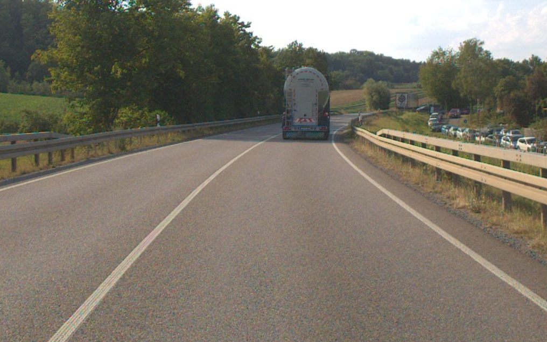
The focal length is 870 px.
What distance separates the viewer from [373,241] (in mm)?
10050

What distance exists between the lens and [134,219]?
1185cm

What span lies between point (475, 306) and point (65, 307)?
3.14 meters

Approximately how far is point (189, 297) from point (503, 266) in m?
3.34

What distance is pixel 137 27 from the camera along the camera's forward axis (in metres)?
53.4

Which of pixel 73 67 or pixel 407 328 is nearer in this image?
pixel 407 328

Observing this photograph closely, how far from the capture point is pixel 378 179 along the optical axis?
19.2m

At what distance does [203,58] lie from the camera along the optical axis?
6521cm

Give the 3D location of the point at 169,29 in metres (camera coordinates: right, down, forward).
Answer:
(-6.49, -8.47, 54.12)

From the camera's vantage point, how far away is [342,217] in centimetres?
1225

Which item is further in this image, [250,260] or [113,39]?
[113,39]

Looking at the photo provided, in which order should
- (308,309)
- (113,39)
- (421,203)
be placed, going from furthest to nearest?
(113,39) > (421,203) > (308,309)

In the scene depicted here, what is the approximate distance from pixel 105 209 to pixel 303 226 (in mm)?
3247

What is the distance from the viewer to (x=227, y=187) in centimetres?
1673

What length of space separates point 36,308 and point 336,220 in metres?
5.98

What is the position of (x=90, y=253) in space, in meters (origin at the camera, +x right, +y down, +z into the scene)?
(-1.89, 0.81, 9.07)

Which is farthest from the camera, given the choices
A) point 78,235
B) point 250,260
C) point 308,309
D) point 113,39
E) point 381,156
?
point 113,39

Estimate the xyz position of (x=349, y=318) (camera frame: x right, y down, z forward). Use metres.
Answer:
(0.54, 1.00, 6.30)

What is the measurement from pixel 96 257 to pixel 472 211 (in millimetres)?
6897

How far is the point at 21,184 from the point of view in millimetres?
17034

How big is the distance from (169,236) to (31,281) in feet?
9.44

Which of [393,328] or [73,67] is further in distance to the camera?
[73,67]

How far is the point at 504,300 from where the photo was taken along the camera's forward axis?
7.06 meters
